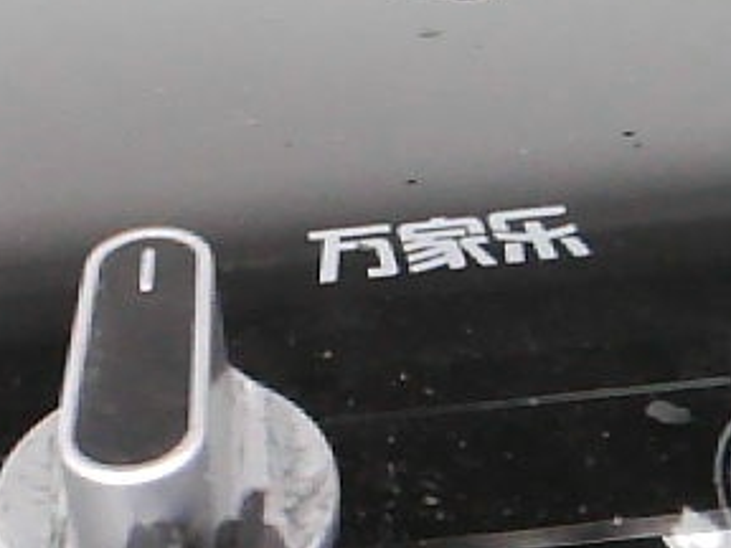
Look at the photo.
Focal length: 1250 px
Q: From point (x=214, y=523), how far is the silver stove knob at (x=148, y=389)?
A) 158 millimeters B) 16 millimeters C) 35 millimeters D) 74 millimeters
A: B
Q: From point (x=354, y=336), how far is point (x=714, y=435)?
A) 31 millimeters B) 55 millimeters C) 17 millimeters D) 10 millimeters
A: B
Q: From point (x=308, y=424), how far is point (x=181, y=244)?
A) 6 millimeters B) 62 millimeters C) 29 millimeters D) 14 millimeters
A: C
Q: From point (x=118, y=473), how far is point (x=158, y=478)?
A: 4 millimeters
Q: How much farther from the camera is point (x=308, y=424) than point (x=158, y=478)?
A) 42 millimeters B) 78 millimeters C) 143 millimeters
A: A
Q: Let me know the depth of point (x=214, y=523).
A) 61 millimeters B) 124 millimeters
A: B
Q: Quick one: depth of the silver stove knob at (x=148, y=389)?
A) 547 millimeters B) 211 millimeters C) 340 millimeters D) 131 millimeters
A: D
